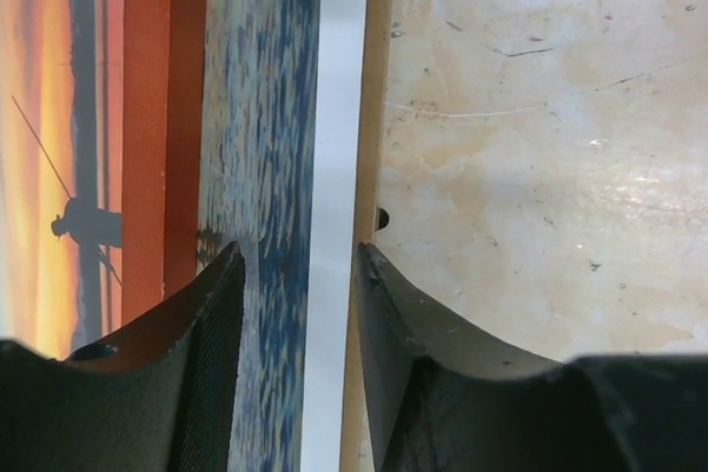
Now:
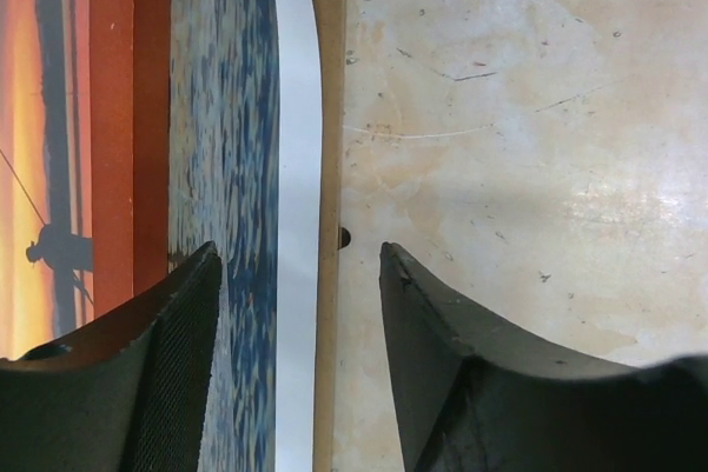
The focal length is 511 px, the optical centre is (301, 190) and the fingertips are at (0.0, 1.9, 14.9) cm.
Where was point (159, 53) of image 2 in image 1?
[196, 21]
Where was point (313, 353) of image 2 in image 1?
[345, 334]
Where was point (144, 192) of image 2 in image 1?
[175, 167]
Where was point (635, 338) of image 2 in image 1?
[691, 332]
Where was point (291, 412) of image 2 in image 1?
[320, 392]
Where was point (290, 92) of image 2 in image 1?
[330, 65]
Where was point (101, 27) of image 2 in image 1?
out of view
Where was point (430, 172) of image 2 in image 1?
[476, 153]
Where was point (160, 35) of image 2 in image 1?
[198, 3]
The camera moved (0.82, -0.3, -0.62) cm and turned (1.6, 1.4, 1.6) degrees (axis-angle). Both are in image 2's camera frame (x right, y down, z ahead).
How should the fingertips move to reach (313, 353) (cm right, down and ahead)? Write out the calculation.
Match in image 1: (345, 334)
Lens distortion: small
Without the rotation = (345, 334) rotated by (-1.6, -1.4, -1.6) degrees = (337, 348)
Parallax in x = 337 - 313 = 24 px
Pixels from centre = 337 - 301 = 36 px
Depth = (focal length * move right - pixels from centre * move ahead) / parallax = (511 * 0.82 - 36 * (-0.62)) / 24 = (419.02 - (-22.32)) / 24 = 441.34 / 24 = 18.4 cm
Right of the camera = (x - centre x) * depth / focal length = (313 - 301) * 18.4 / 511 = 0.4 cm
Down from the camera = (y - centre y) * depth / focal length = (353 - 190) * 18.4 / 511 = 5.9 cm
Offset = (right, down, depth) - fingertips = (0.4, 5.9, 18.4) - (0.0, 1.9, 14.9) = (0.4, 4.0, 3.5) cm
Would the fingertips close on that exact spot? no
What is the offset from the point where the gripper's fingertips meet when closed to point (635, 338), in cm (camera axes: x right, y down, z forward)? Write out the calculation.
Match in image 1: (691, 332)
Lens distortion: small
Without the rotation = (691, 332) rotated by (-1.6, -1.4, -1.6) degrees = (678, 334)
Parallax in x = 678 - 635 = 43 px
Pixels from centre = 678 - 301 = 377 px
Depth = (focal length * move right - pixels from centre * move ahead) / parallax = (511 * 0.82 - 377 * (-0.62)) / 43 = (419.02 - (-233.74)) / 43 = 652.76 / 43 = 15.2 cm
Right of the camera: about 10.1 cm
Down from the camera: about 4.5 cm
Offset = (right, down, depth) - fingertips = (10.1, 4.5, 15.2) - (0.0, 1.9, 14.9) = (10.1, 2.6, 0.3) cm
Would the fingertips close on that exact spot? no
